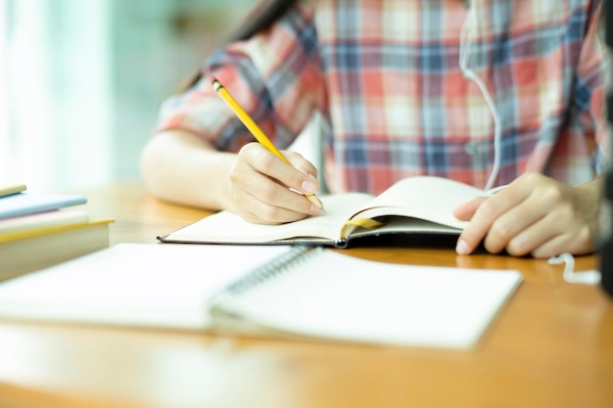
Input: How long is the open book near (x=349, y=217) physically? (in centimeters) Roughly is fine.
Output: It comes to about 29 centimeters.
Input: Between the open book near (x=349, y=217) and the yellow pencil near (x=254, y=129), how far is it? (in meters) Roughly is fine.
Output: Approximately 0.14 meters.
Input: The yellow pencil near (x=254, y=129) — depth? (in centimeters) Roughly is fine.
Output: Maybe 113 centimeters.
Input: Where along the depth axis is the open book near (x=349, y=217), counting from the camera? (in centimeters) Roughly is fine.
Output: Depth: 105 centimeters.
